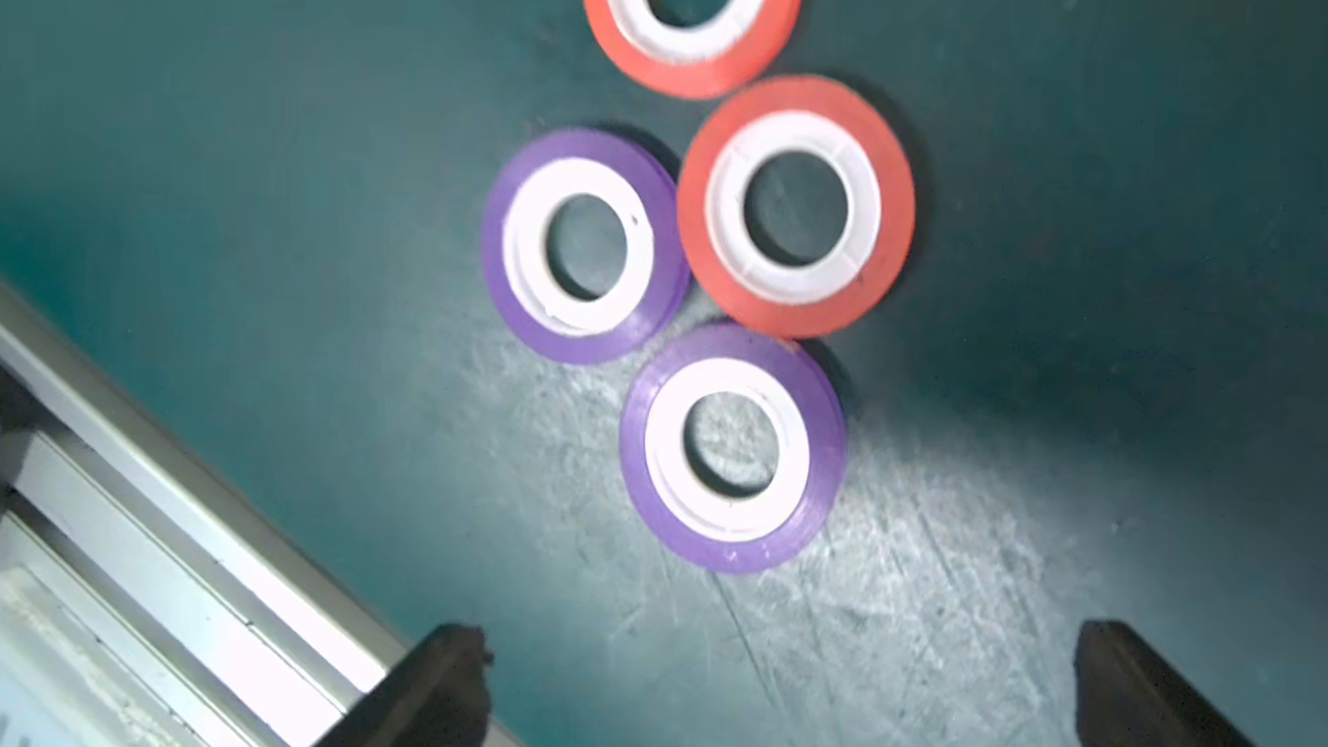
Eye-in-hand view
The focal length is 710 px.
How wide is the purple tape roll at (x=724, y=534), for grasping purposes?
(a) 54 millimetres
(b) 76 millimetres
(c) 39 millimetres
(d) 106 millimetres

a

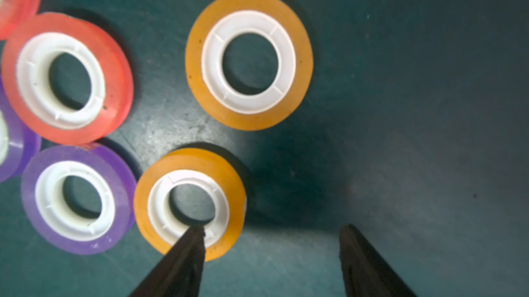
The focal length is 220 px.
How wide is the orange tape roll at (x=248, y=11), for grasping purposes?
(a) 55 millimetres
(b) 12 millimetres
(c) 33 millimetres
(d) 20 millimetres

a

